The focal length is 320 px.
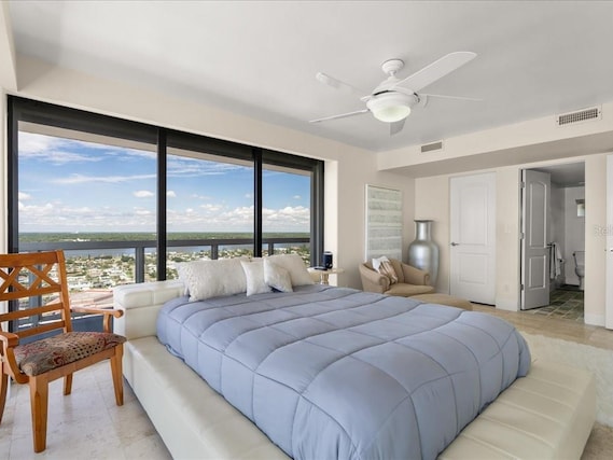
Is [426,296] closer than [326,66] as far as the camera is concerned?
No

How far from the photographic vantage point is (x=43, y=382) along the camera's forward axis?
1.75m

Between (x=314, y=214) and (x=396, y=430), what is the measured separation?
3.86m

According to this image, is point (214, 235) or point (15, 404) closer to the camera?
point (15, 404)

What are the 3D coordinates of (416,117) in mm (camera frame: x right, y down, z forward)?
(1276, -1304, 3730)

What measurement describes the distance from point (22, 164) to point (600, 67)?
4907mm

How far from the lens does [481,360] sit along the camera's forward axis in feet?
5.31

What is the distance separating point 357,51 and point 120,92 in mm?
2118

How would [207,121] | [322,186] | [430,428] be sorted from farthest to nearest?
[322,186] → [207,121] → [430,428]

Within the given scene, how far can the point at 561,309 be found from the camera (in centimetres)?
499

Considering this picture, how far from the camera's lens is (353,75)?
271cm

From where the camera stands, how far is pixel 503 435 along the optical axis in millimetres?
1357

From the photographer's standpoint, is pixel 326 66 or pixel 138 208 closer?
pixel 326 66

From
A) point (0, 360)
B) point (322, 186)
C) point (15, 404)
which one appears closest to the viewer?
point (0, 360)

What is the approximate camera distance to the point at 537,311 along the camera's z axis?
4.86 metres

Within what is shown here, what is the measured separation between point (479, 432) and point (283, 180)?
3.86 metres

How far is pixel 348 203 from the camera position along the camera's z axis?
486 cm

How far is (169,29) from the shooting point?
2101 millimetres

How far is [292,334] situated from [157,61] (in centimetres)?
232

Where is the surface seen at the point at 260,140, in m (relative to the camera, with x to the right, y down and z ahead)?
(-0.57, -1.09, 3.89)

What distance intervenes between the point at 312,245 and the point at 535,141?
3.06 meters

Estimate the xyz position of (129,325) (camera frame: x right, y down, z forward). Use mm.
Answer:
(-1391, 754, 2486)

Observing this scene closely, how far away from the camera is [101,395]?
7.61ft
